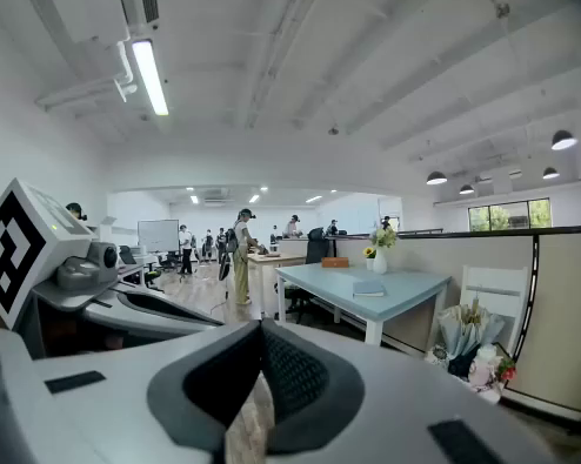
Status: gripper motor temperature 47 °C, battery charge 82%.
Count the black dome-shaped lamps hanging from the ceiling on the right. There are four dome-shaped lamps hanging there.
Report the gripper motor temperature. 47 °C
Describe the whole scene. This is a bright, open indoor workspace with white walls and a white beamed ceiling, seen through a wide-angle lens. A light blue table stands near a beige partition, with a white chair holding a wrapped bouquet beside it. Several people are standing among desks in the background, and grey and black equipment fills the foreground.
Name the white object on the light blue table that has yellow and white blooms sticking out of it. It is a white vase holding flowers.
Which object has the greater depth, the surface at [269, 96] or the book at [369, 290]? the surface at [269, 96]
